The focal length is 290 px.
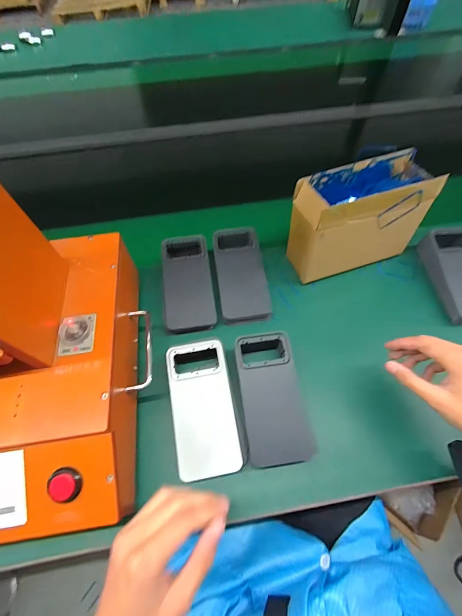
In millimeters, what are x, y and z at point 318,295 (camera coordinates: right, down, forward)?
(149, -20, 489)

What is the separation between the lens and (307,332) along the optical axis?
479 mm

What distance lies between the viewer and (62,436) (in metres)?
0.285

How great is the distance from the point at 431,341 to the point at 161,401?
0.334 metres

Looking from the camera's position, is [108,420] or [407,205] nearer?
[108,420]

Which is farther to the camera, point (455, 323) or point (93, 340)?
point (455, 323)

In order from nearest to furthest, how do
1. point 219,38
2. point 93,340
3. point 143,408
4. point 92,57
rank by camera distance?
1. point 93,340
2. point 143,408
3. point 92,57
4. point 219,38

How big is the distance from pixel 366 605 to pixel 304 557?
0.303 feet

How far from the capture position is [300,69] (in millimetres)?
1256

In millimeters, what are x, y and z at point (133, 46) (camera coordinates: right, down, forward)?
(-428, -1153, 1269)

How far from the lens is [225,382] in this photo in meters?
0.370

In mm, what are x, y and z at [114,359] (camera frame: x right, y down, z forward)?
(-133, 58, 329)

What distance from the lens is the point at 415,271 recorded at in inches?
19.32

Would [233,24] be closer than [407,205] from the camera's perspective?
No

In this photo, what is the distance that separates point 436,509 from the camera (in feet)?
2.518

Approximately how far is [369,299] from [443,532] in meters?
0.705

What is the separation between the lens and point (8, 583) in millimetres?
853

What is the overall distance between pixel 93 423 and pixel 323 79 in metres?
1.591

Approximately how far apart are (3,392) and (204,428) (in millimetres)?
220

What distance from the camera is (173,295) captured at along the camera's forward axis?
447 mm

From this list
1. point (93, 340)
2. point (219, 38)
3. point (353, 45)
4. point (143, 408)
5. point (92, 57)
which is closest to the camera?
point (93, 340)

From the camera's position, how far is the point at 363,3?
0.974m

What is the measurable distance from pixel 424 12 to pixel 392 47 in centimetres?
15.1
